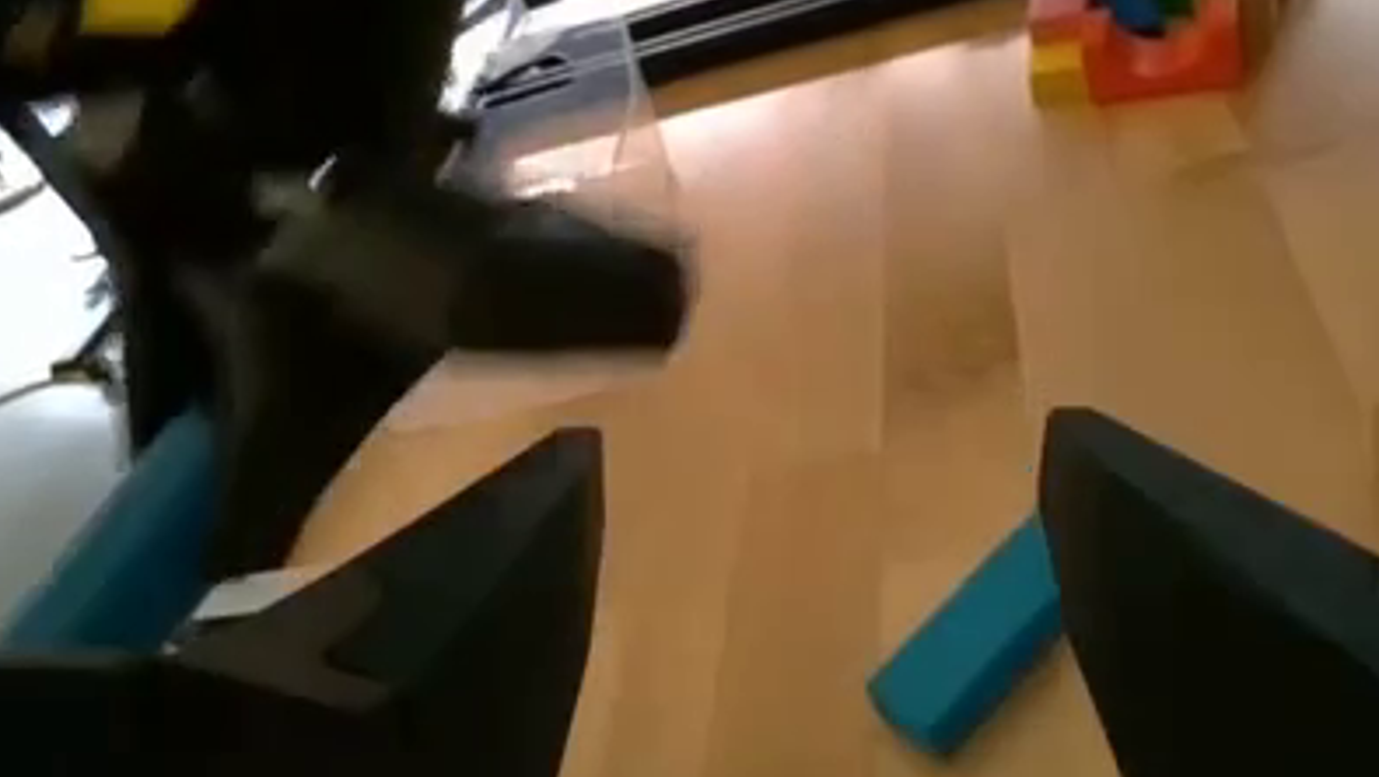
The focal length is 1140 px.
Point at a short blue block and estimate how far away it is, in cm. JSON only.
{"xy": [960, 663], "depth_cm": 29.3}
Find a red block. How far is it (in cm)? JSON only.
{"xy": [1139, 68], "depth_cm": 47.5}
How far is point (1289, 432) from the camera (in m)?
0.325
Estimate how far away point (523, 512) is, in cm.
8.0
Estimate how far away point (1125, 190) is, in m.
0.435
